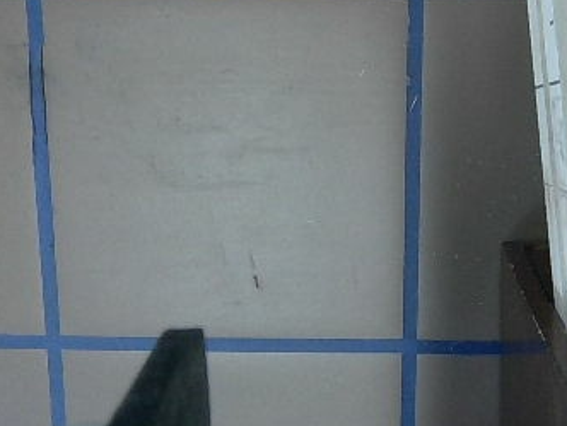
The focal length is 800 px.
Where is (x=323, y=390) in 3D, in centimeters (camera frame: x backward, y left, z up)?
(-55.3, -2.8, -11.9)

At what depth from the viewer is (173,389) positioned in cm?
13.0

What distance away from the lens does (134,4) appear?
50.6 cm

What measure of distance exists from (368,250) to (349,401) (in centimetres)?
10.6

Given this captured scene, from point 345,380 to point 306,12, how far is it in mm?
245

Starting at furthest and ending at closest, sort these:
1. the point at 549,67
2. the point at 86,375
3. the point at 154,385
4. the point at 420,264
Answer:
the point at 86,375 → the point at 420,264 → the point at 549,67 → the point at 154,385

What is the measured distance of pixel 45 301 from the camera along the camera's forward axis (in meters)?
0.565

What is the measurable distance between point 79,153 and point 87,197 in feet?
0.097

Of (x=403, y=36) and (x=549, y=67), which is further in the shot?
(x=403, y=36)

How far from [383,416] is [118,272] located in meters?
0.202

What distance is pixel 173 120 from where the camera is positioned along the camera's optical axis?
52.1 cm

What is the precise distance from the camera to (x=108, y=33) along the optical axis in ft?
1.683

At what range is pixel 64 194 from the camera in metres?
0.544

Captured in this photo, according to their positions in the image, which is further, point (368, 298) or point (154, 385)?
point (368, 298)

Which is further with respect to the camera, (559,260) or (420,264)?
(420,264)

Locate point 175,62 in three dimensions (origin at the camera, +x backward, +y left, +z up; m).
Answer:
(-0.512, 0.068, 0.095)

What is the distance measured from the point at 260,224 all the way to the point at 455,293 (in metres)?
0.136

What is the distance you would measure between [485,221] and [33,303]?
12.03 inches

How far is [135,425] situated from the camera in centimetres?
11.7

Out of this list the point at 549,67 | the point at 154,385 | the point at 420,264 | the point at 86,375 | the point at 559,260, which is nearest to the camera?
the point at 154,385

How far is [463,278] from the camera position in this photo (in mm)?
521

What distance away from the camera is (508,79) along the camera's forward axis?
1.589 feet

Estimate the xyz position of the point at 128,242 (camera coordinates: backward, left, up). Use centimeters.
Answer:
(-54.6, 10.0, -1.8)
